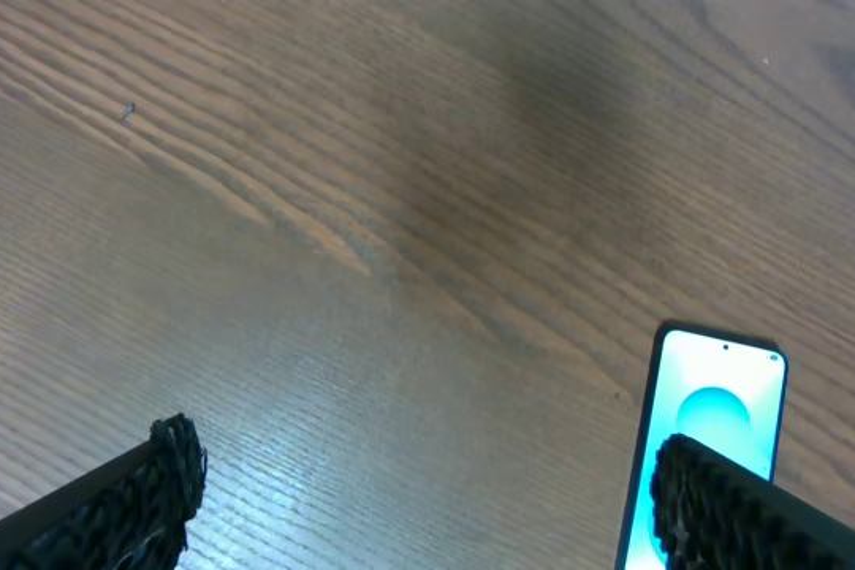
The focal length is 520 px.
Query: What direction, left or right, puts the gripper in line with the phone at pixel (718,371)?
A) left
B) right
Result: B)
Query: how far do I still have to push forward to be even with the phone at pixel (718,371)
A) 8.4 centimeters
B) 16.5 centimeters
Result: B)
